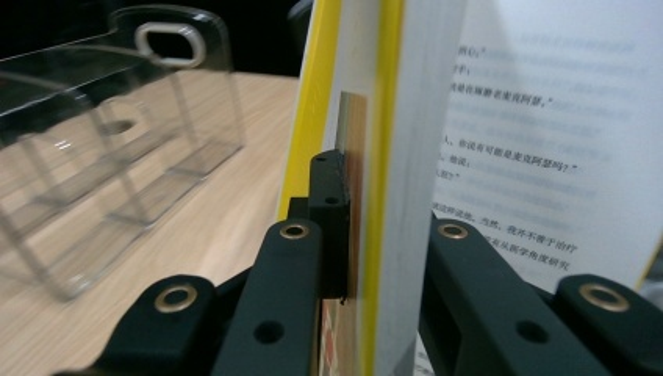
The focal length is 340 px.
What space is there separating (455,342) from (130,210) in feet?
1.075

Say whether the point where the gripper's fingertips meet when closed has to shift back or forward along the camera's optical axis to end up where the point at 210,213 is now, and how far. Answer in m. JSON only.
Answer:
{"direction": "forward", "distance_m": 0.199}

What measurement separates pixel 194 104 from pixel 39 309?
24.0 cm

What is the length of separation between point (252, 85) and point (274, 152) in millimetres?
240

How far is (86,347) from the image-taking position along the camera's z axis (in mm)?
209

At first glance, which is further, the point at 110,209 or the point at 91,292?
the point at 110,209

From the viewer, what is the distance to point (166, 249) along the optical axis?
276 millimetres

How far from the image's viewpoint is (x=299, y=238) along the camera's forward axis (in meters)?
0.076

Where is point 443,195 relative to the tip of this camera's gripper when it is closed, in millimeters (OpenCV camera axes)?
(51, 2, 73)

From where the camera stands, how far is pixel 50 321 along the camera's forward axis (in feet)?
0.734

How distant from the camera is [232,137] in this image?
0.423 meters

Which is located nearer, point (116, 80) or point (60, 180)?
point (116, 80)

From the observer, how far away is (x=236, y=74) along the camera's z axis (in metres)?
0.630

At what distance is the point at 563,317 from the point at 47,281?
1.045 feet

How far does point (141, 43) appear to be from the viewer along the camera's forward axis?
1.269ft

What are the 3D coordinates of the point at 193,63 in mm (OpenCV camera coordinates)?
(-153, -137, 372)

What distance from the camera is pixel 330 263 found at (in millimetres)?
86

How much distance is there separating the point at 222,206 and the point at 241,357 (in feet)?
0.945

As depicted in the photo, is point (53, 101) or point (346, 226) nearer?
point (346, 226)

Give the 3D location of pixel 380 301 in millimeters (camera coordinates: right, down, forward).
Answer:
(9, 21, 64)

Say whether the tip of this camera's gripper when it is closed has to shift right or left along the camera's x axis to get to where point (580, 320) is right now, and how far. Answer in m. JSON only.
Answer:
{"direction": "right", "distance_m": 0.031}

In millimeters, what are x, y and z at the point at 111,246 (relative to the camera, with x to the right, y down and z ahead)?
(-181, 48, 277)

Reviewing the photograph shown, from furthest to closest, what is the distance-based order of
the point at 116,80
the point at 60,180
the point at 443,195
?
the point at 60,180 > the point at 116,80 > the point at 443,195

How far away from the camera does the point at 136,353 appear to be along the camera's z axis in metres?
0.049

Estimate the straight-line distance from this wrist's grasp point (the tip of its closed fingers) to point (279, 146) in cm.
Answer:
31.3

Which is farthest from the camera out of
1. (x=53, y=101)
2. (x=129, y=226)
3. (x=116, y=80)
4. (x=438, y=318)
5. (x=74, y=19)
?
(x=74, y=19)

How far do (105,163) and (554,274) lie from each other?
0.308 metres
